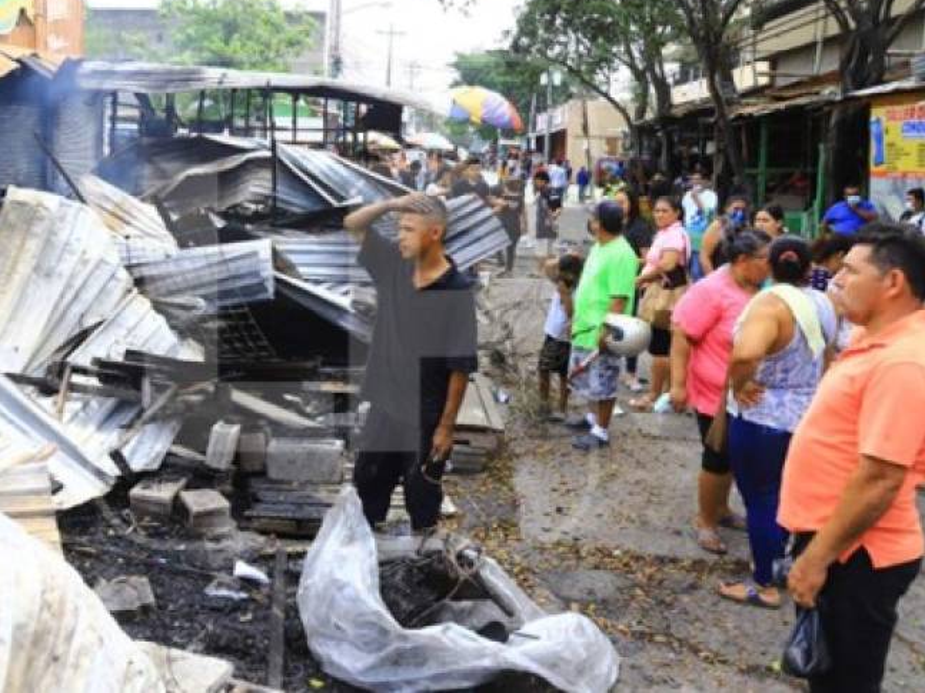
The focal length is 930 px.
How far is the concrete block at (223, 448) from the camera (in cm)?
480.1
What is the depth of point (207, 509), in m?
4.385
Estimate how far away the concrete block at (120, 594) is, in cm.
364.5
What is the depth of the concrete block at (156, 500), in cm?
446.9
